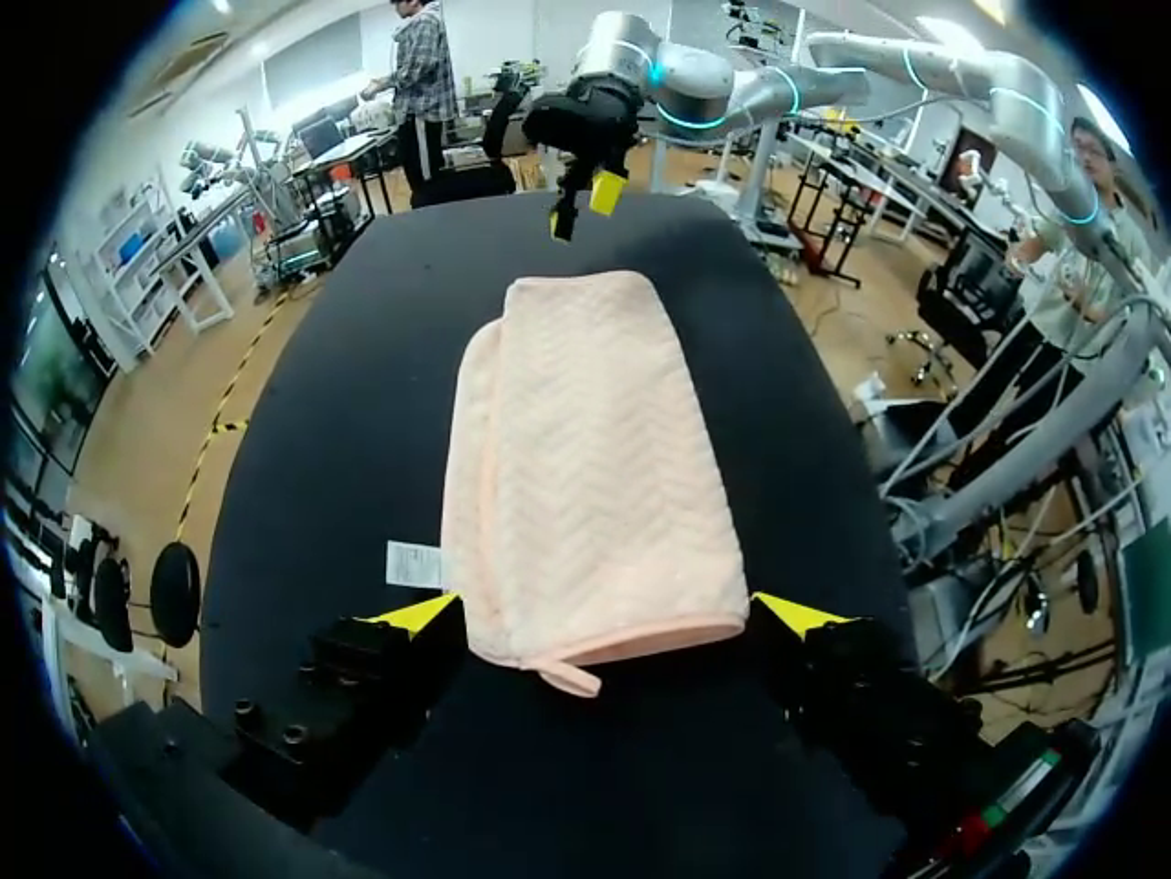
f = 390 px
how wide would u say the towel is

About 20 cm.

